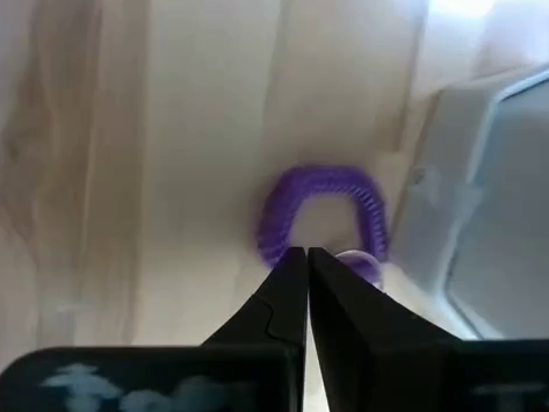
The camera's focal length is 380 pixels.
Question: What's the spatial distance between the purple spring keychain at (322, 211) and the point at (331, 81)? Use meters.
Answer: 0.042 m

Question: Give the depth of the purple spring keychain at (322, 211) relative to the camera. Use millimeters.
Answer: 128 mm

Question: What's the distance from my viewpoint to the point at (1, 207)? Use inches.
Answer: 3.3 in

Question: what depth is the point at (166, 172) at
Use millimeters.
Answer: 101 mm

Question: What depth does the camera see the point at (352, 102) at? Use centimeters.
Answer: 12.5 cm

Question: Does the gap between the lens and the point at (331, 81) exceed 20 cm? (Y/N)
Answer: N

